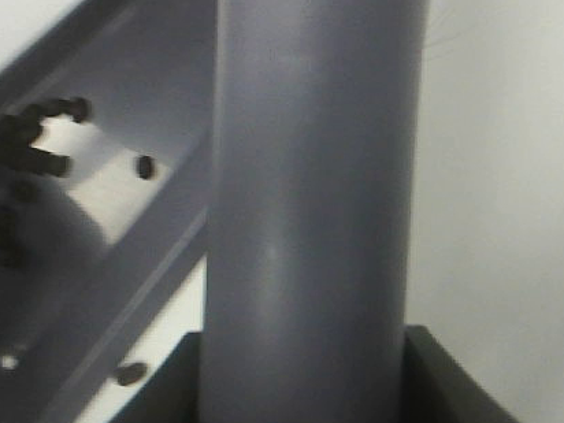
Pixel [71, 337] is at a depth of 0.256 meters.
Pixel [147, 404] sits 0.090 meters from the camera.
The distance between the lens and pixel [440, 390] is 0.093 meters.
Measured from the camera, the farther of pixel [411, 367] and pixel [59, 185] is pixel [59, 185].
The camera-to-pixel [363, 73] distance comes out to 0.087 meters.
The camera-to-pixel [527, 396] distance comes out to 0.240 meters.
